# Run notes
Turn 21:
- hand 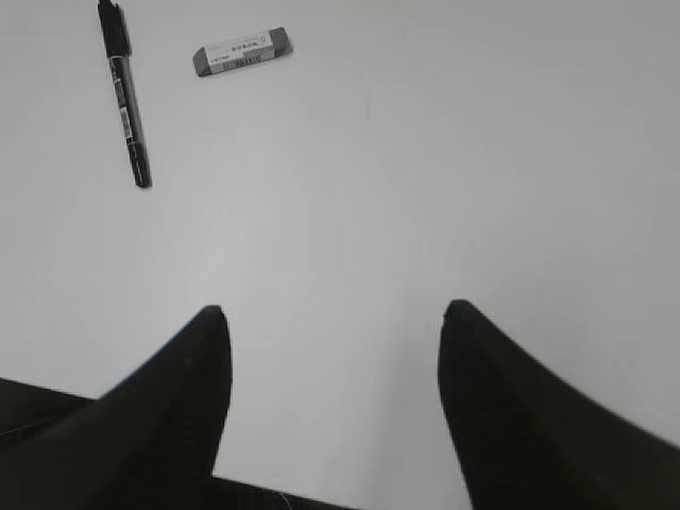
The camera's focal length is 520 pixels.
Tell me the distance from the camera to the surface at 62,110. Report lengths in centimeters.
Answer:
The depth is 34.2 cm.
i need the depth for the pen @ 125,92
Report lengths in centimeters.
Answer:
I'd estimate 33.8 cm.
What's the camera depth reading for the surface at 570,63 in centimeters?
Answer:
About 35.3 cm.
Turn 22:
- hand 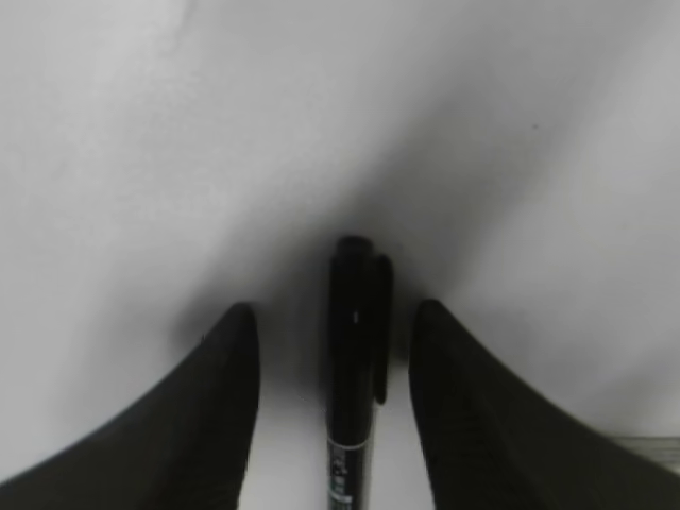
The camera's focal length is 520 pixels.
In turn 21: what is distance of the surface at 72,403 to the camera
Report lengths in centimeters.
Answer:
Approximately 29.8 cm.
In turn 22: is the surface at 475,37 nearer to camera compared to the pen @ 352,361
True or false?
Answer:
True
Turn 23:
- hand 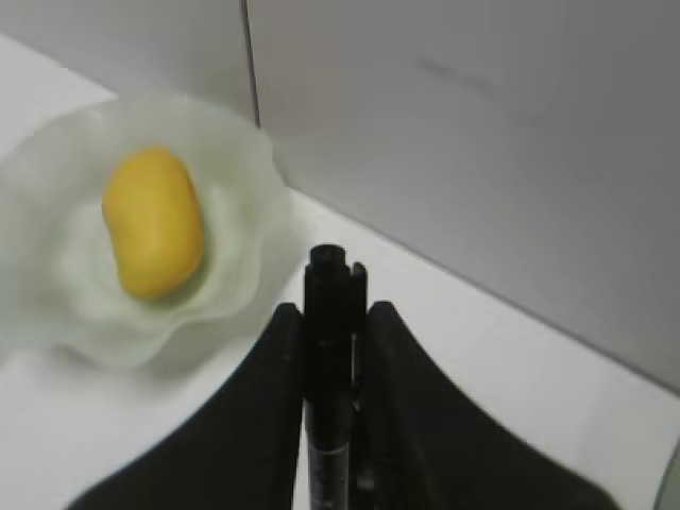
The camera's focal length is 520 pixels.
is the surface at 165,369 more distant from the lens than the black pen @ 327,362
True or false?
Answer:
True
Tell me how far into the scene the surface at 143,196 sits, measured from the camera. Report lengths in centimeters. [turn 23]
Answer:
Estimated at 35.6 cm.
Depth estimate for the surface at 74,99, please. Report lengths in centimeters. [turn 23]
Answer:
Approximately 47.4 cm.
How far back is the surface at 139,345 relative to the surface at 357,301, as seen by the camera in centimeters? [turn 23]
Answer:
It's 21.5 cm deeper.
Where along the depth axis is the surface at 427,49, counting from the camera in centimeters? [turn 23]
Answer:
It's about 26.7 cm away.
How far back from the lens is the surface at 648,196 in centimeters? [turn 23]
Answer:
I'd estimate 25.8 cm.
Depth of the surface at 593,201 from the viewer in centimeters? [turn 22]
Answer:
About 10.6 cm from the camera.
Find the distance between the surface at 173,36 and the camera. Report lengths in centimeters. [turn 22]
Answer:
I'd estimate 9.0 cm.
